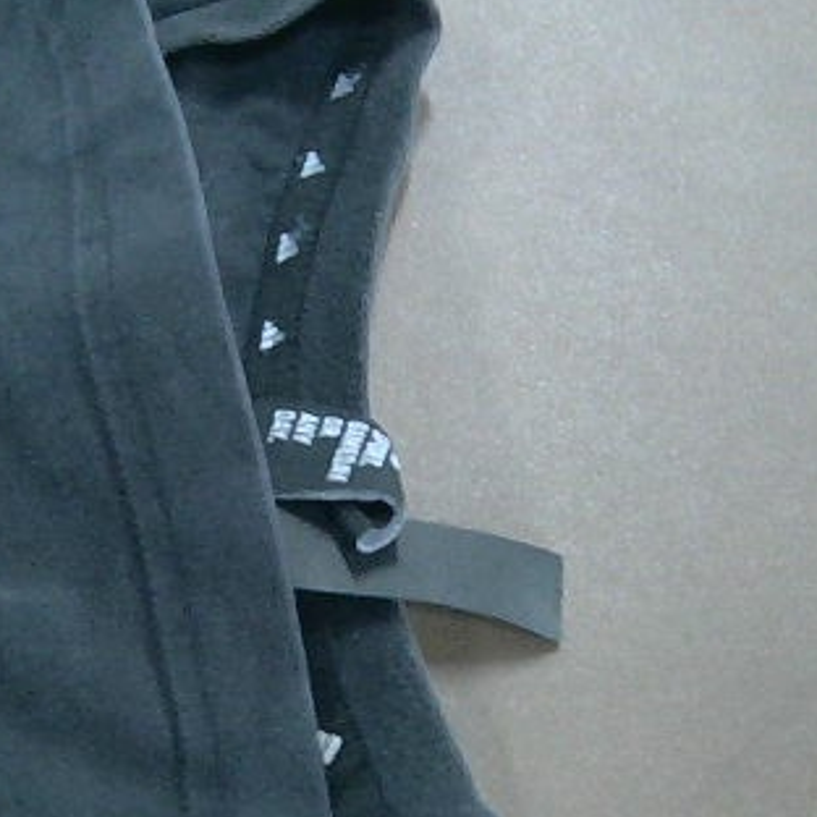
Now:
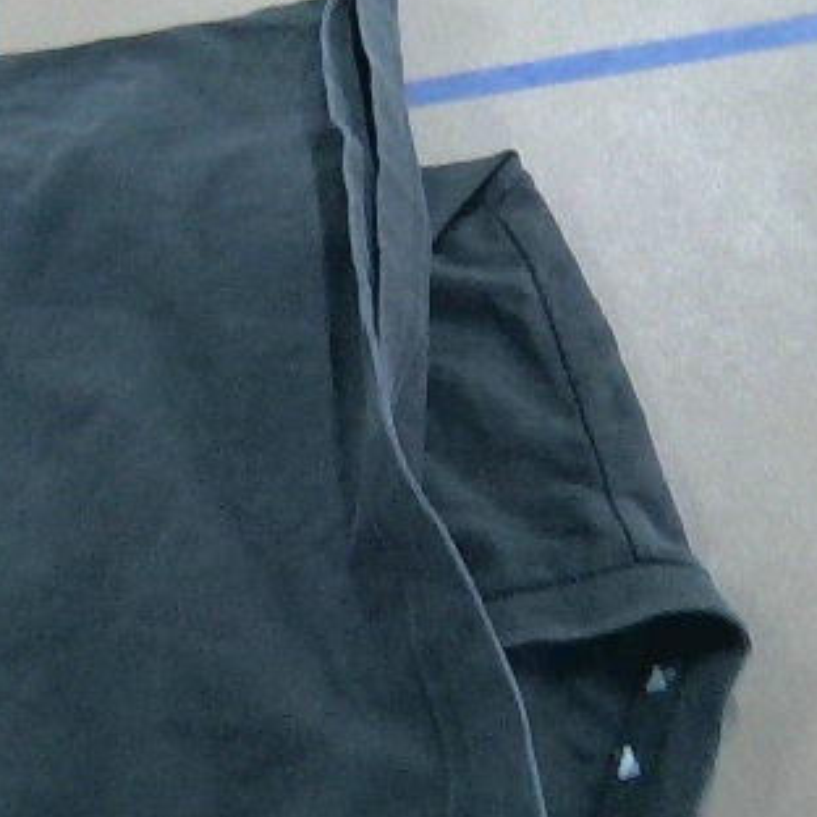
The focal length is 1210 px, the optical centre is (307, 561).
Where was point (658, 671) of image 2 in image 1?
moved
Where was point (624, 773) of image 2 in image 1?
moved
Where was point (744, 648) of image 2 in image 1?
moved
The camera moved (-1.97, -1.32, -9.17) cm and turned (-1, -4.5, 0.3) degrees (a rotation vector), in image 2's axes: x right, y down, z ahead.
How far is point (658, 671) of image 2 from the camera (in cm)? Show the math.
Match in image 1: it moved, so can't triangulate
Depth by eye: about 28.0 cm
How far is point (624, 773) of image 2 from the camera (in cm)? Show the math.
Match in image 1: it moved, so can't triangulate
Depth by eye: about 27.2 cm
